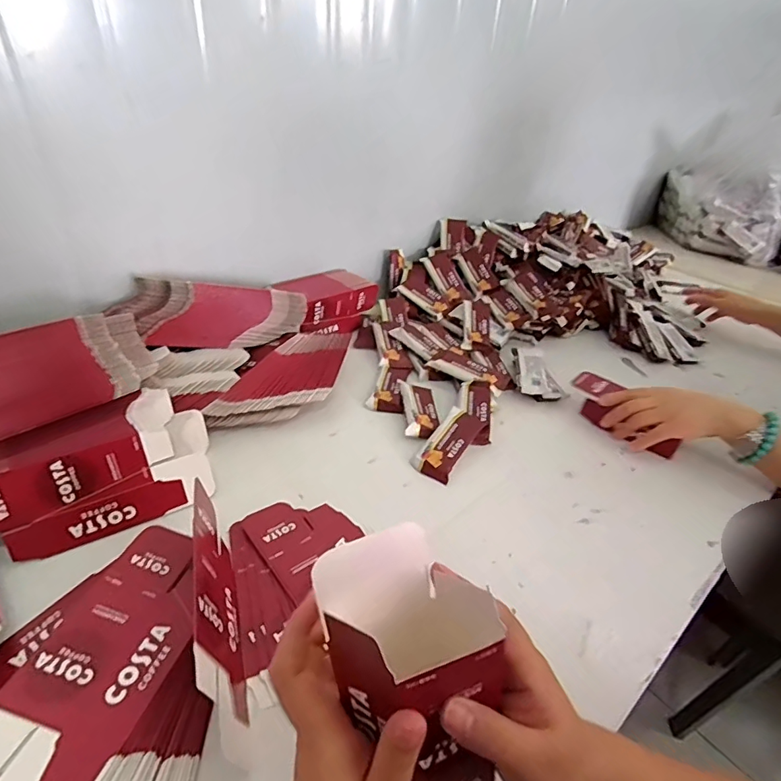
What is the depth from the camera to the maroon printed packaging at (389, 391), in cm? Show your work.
Edge pixels: (386, 362), (376, 411)
Physical size parallel to the image plane ~ 7.7 cm
Apparent size = sqrt((386 - 376)**2 + (411 - 362)**2) = 50 px
Focal length ~ 470 px
Distance = focal length * physical size / apparent size = 470 * 7.7 / 50 = 72.4 cm
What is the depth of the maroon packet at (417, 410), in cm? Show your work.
Edge pixels: (417, 383), (423, 439)
Physical size parallel to the image plane ~ 8.1 cm
Apparent size = sqrt((423 - 417)**2 + (439 - 383)**2) = 56 px
Distance = focal length * physical size / apparent size = 470 * 8.1 / 56 = 68.0 cm
